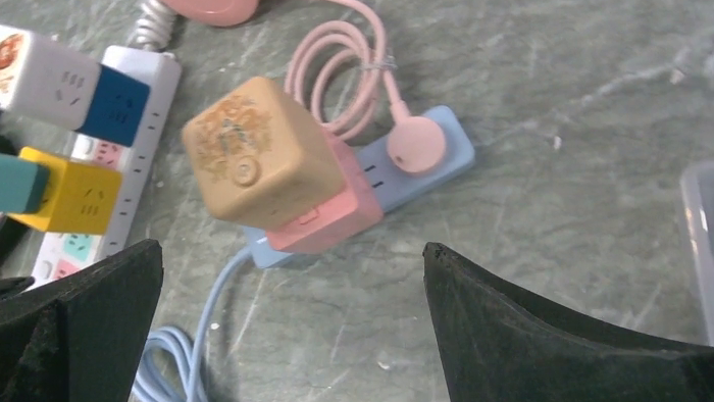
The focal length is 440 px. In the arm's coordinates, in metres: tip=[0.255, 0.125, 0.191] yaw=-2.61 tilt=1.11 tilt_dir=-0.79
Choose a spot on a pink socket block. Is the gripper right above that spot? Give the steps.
Pink socket block: at (349, 212)
Spot straight below the gripper: (414, 262)
Gap right in the image: about -0.015 m
Gap up in the image: about 0.025 m
Image right, in the arm's axes = (cos(yaw), sin(yaw)) = (cos(-2.61), sin(-2.61)) = (-0.862, -0.507)
Image up, in the arm's axes = (-sin(yaw), cos(yaw)) = (0.507, -0.862)
Move = gap right * image right + gap up * image up = -0.015 * (-0.862, -0.507) + 0.025 * (0.507, -0.862) = (0.026, -0.014) m
New position = tip + move = (0.255, 0.125) + (0.026, -0.014) = (0.281, 0.111) m
Length of the move = sqrt(0.026^2 + (-0.014)^2) = 0.030 m
Lined up (within 0.02 m)? 0.030 >= 0.02, so no
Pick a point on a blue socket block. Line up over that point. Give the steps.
Blue socket block: at (6, 180)
Spot straight below the gripper: (414, 262)
Gap right in the image: about -0.264 m
Gap up in the image: about 0.058 m
Image right, in the arm's axes = (cos(yaw), sin(yaw)) = (cos(-2.61), sin(-2.61)) = (-0.862, -0.507)
Image up, in the arm's axes = (-sin(yaw), cos(yaw)) = (0.507, -0.862)
Move = gap right * image right + gap up * image up = -0.264 * (-0.862, -0.507) + 0.058 * (0.507, -0.862) = (0.257, 0.084) m
New position = tip + move = (0.255, 0.125) + (0.257, 0.084) = (0.512, 0.209) m
Length of the move = sqrt(0.257^2 + 0.084^2) = 0.270 m
Lined up before the move (within 0.02 m)? 0.270 >= 0.02, so no
